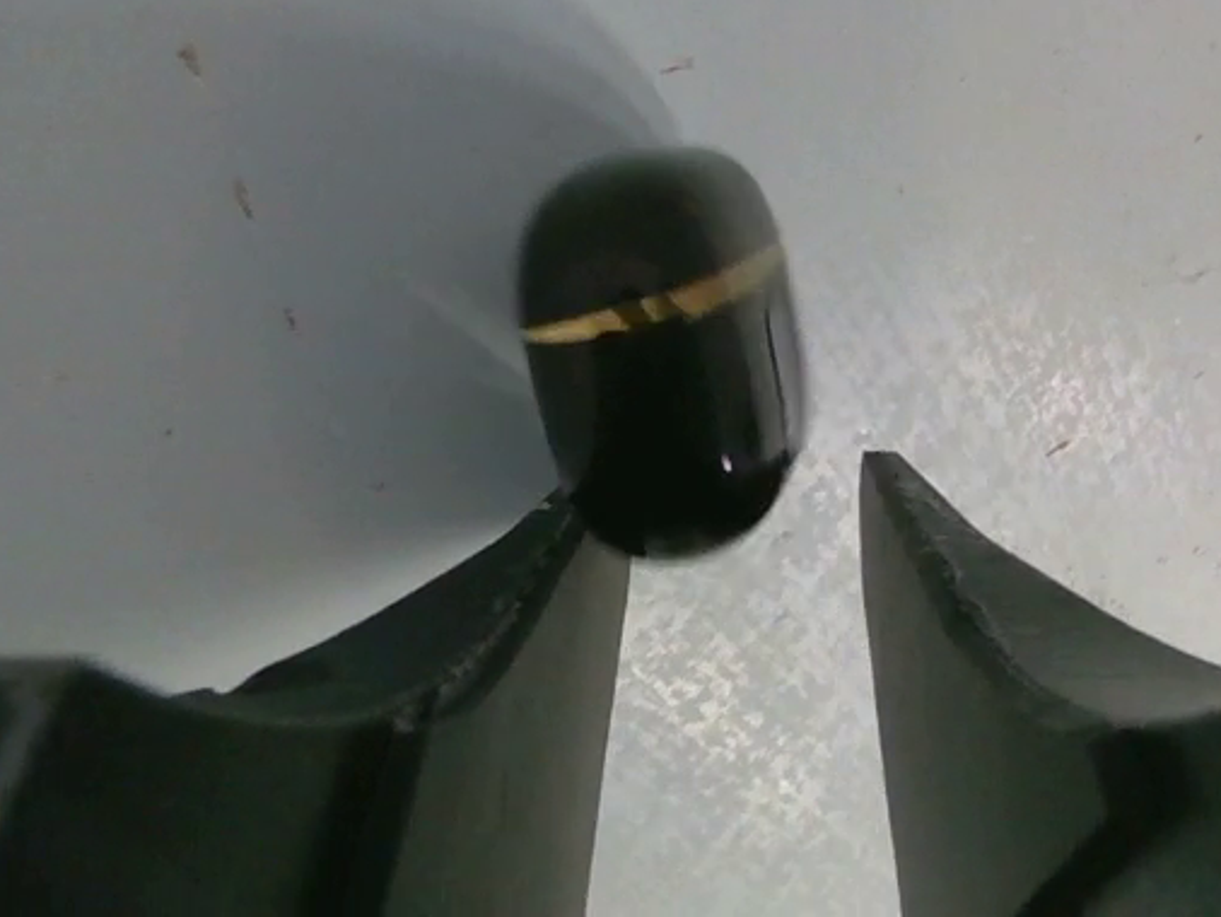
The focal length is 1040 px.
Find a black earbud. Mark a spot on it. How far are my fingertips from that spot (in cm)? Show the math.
Where the fingertips would meet: pixel (737, 472), depth ≈ 14.9 cm
Black earbud: pixel (659, 319), depth ≈ 9.8 cm
Ahead = object depth - fingertip depth = 9.8 - 14.9 = -5.1 cm
Right of the fingertips ≈ -0.7 cm
Down from the fingertips ≈ -2.1 cm
Distance = sqrt(ahead^2 + right^2 + down^2) = sqrt((-5.1)^2 + (-0.7)^2 + (-2.1)^2) = 5.6 cm
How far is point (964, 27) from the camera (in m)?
0.17
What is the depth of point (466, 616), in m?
0.09
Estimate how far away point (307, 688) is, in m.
0.07
